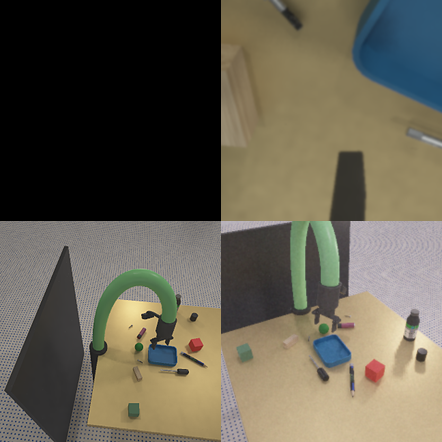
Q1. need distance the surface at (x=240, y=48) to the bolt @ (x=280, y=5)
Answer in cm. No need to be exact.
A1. Between the surface at (x=240, y=48) and the bolt @ (x=280, y=5), the distance is 4 cm.

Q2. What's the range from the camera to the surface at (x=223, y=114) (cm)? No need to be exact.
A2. The surface at (x=223, y=114) sits 24 cm from the camera.

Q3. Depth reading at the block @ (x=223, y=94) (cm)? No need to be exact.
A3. The block @ (x=223, y=94) lies at roughly 23 cm from the camera.

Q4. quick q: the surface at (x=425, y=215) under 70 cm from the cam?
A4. yes

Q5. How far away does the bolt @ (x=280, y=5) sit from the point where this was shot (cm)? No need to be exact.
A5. From the lens, the bolt @ (x=280, y=5) is about 20 cm away.

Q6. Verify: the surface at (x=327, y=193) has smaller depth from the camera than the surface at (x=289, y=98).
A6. no

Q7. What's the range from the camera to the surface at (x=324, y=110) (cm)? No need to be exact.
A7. The depth of the surface at (x=324, y=110) is 26 cm.

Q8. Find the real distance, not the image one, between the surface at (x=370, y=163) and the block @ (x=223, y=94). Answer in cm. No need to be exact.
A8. The straight-line distance between the surface at (x=370, y=163) and the block @ (x=223, y=94) is 12 cm.

